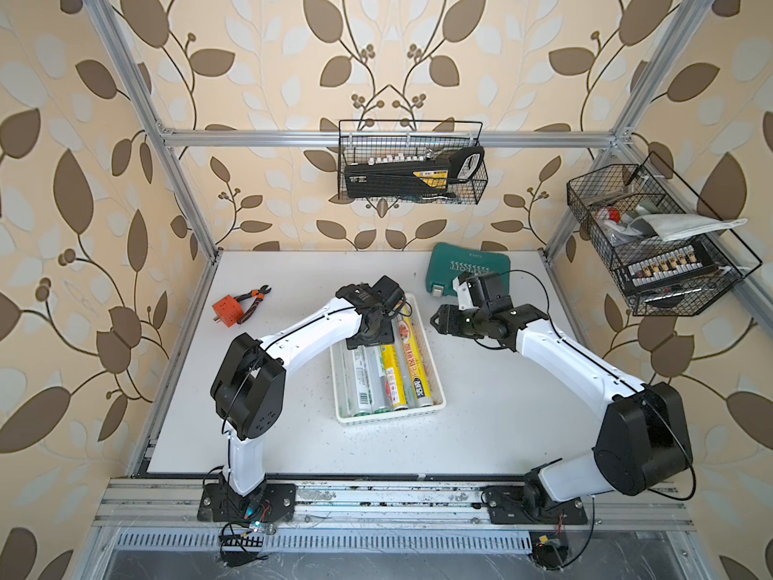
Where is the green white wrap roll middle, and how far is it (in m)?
(345, 388), 0.872 m
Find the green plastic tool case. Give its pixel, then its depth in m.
(445, 263), 1.155 m
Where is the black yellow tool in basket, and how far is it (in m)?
(433, 173), 0.823 m
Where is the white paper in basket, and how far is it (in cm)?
(669, 227), 64.5 cm
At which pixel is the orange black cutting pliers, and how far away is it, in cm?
(259, 295), 110.2 cm
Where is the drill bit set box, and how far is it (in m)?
(684, 262), 0.668 m
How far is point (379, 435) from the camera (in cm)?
85.0
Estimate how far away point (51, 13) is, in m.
0.663
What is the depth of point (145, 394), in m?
0.906
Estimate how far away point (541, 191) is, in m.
1.073
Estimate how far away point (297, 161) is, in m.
1.004
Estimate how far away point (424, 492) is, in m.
0.776
